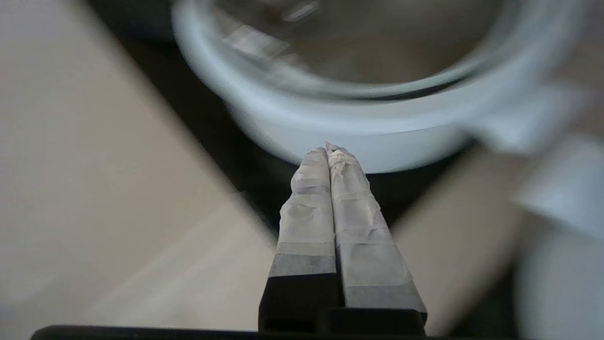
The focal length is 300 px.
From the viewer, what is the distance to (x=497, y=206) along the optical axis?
29.4cm

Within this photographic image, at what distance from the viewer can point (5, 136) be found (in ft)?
1.252

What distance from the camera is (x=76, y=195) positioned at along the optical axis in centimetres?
34.0

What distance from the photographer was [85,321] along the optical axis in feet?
0.971

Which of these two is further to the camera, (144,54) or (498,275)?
(144,54)

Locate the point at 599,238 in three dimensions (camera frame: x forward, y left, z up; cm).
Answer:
(27.1, -26.9, -6.1)

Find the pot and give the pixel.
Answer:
[358, 136]

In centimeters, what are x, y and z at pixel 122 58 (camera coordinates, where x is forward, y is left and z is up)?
(41.9, 25.2, 15.7)

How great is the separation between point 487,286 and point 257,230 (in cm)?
22.3

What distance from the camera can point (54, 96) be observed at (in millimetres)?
402

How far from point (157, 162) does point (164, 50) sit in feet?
0.570

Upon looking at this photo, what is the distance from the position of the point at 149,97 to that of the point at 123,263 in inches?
8.06

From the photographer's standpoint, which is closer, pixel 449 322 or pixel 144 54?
pixel 449 322

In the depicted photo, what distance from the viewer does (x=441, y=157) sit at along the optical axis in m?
0.318

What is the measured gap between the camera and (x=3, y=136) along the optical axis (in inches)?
15.06

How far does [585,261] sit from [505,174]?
98 millimetres

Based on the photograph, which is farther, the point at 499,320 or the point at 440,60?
the point at 440,60

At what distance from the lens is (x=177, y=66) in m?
0.403
